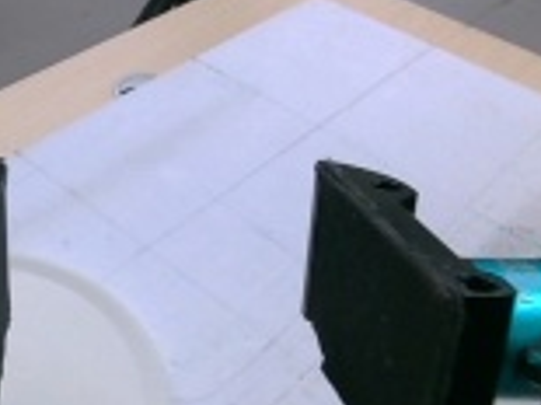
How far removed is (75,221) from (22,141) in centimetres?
11.1

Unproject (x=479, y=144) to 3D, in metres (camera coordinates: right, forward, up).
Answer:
(0.158, 0.647, 0.046)

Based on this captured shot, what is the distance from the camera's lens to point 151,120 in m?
0.589

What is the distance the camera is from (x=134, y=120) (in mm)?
585

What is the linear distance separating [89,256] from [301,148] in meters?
0.203

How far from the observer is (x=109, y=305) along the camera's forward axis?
432 mm

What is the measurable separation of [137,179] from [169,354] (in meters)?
0.150

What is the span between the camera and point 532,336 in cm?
8.3

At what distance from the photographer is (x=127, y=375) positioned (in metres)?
0.401

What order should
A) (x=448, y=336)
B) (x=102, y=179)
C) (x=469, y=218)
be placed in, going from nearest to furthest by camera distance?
(x=448, y=336), (x=102, y=179), (x=469, y=218)

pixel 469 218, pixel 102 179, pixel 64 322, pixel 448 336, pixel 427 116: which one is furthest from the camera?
pixel 427 116

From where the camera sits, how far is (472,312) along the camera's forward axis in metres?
0.076

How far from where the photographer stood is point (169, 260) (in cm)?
48.4

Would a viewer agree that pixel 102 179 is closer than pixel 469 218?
Yes

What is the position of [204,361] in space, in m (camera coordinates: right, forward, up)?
(-0.039, 0.432, -0.090)

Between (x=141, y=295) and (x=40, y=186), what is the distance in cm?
11.6

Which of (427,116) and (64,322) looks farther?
(427,116)

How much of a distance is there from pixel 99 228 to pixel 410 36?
1.328 feet

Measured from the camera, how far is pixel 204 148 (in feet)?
1.892

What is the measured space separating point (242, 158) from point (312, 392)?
202mm

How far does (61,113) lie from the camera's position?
0.597 metres

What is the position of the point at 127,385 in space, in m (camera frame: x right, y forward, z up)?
(-0.076, 0.396, -0.097)
